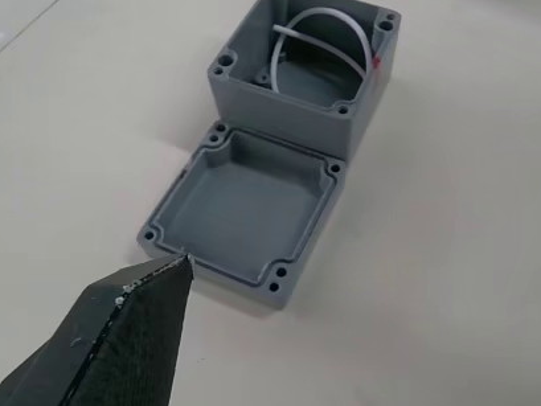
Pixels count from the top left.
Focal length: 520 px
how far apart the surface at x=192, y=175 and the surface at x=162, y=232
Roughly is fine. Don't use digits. thirty-three millimetres
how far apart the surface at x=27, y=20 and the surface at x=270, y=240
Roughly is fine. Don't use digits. two hundred twenty-nine millimetres
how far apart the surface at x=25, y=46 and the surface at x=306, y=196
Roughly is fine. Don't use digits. two hundred seven millimetres
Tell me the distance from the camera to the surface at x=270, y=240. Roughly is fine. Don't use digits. two hundred forty-nine millimetres
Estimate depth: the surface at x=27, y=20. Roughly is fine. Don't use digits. three hundred fifty-four millimetres
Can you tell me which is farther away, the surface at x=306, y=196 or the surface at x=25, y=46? the surface at x=25, y=46
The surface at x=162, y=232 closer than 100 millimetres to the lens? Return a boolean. false
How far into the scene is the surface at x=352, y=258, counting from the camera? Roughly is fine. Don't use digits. two hundred forty-one millimetres
